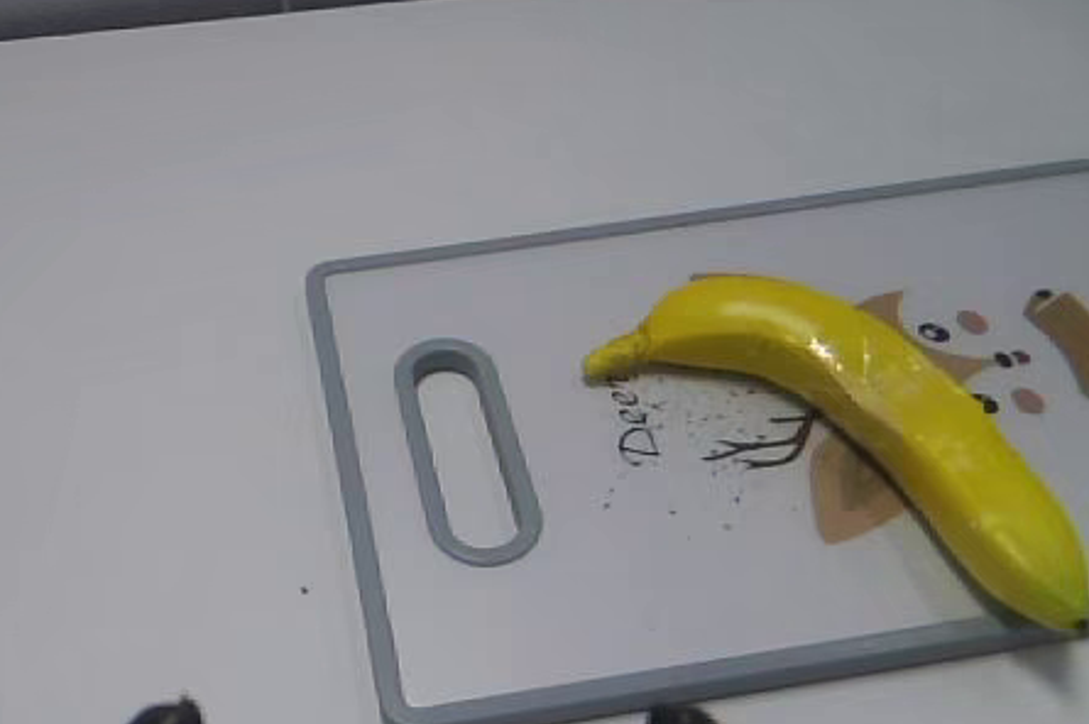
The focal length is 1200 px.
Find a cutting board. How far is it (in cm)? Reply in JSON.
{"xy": [664, 536], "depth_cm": 41.6}
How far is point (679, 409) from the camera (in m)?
0.454
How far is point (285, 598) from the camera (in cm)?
41.3
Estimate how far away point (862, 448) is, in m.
0.435
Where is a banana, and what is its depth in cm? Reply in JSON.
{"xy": [781, 333], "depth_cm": 43.8}
